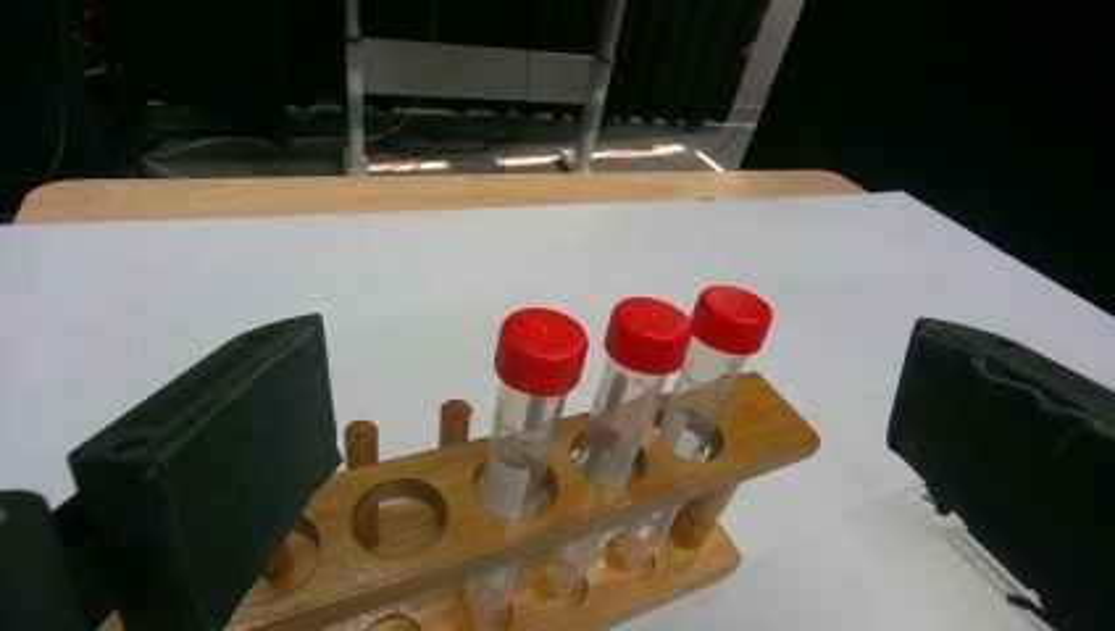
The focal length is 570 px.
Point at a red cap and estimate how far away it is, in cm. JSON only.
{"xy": [543, 340], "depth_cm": 12.9}
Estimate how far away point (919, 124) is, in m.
1.23
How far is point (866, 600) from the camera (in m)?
0.24
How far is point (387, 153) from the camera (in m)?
1.85
